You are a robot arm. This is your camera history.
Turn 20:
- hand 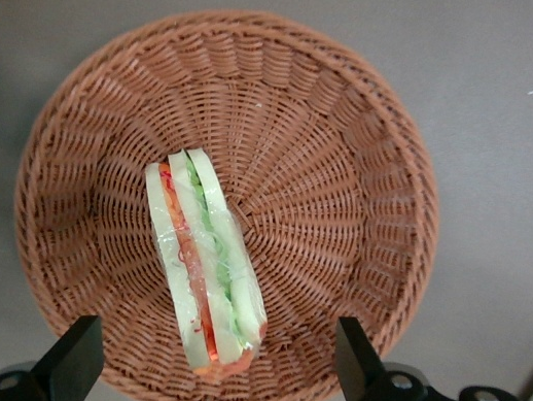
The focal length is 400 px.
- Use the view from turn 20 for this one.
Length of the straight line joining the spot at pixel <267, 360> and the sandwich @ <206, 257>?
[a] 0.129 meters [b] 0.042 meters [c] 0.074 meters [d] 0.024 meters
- a
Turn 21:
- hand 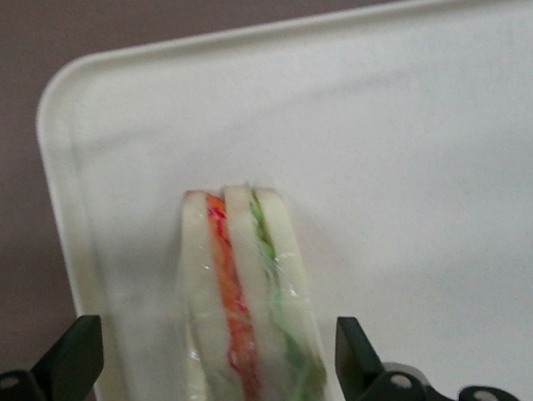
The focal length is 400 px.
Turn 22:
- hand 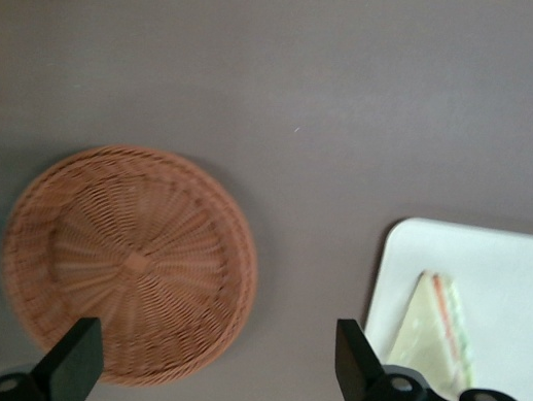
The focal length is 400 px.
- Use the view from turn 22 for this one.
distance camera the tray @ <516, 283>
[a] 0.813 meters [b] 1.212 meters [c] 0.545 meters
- c
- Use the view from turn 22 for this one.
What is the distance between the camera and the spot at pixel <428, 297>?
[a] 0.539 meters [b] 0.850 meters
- a
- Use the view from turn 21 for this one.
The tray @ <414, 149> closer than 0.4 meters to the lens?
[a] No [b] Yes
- b
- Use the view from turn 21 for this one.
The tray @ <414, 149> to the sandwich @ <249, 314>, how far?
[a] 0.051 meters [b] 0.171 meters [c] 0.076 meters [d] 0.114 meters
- d
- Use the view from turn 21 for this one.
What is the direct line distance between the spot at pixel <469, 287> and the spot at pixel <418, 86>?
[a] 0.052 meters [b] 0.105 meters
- b
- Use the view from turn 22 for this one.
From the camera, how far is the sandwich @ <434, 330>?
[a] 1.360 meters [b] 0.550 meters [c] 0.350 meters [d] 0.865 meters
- b
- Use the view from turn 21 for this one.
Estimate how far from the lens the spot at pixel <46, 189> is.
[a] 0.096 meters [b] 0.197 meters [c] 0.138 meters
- b
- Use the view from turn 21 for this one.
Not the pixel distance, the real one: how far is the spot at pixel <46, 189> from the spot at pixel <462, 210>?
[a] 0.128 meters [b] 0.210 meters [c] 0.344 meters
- b
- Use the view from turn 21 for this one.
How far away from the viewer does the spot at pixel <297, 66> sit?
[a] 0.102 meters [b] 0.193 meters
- b
